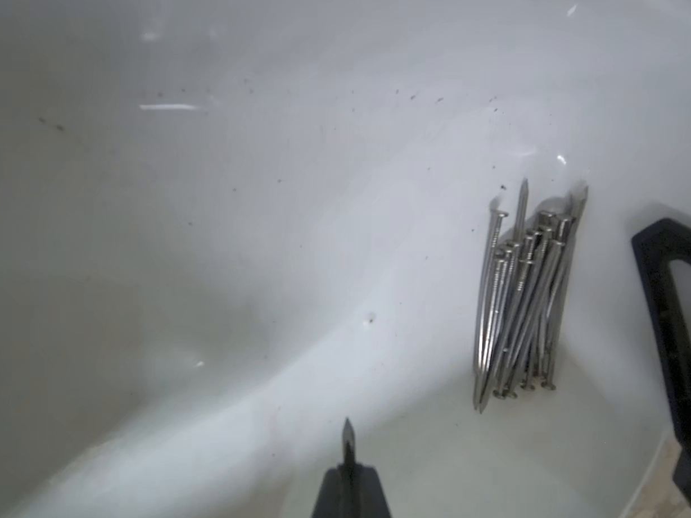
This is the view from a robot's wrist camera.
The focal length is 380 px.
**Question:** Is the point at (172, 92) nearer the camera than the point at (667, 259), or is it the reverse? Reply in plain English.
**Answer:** the point at (172, 92)

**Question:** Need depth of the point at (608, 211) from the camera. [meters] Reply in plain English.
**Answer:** The depth is 0.166 m.

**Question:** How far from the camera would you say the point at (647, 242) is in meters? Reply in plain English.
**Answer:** 0.150 m.

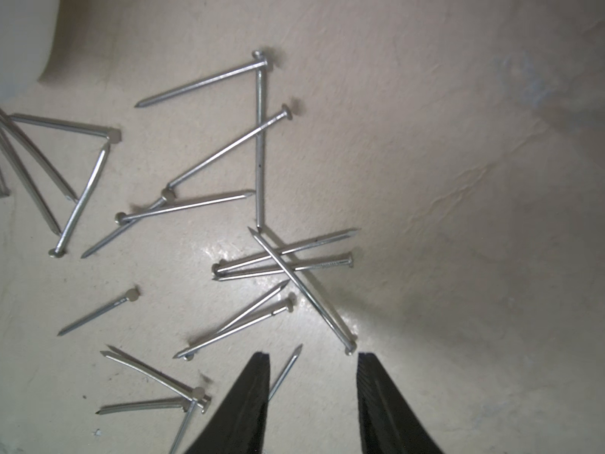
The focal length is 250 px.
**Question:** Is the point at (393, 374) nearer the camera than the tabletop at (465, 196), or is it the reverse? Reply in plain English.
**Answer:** the tabletop at (465, 196)

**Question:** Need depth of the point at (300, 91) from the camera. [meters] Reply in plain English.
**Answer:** The depth is 0.111 m.

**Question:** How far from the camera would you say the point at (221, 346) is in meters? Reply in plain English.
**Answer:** 0.145 m.

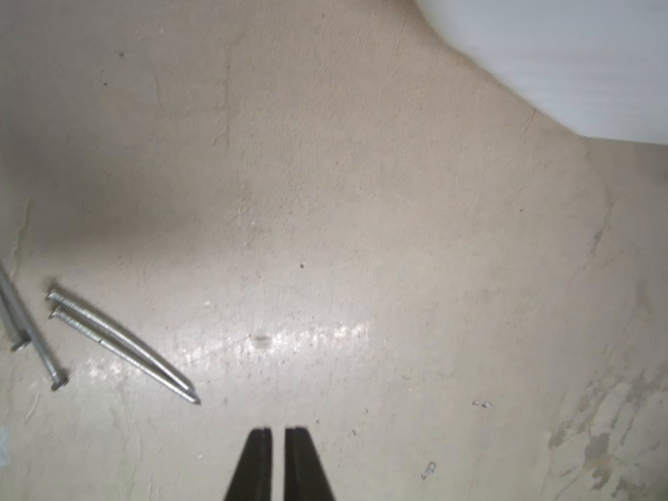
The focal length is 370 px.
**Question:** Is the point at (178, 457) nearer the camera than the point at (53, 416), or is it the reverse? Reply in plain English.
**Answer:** the point at (53, 416)

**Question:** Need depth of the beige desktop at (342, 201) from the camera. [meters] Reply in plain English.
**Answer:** The depth is 0.176 m.

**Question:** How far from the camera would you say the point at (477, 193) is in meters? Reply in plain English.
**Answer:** 0.209 m.

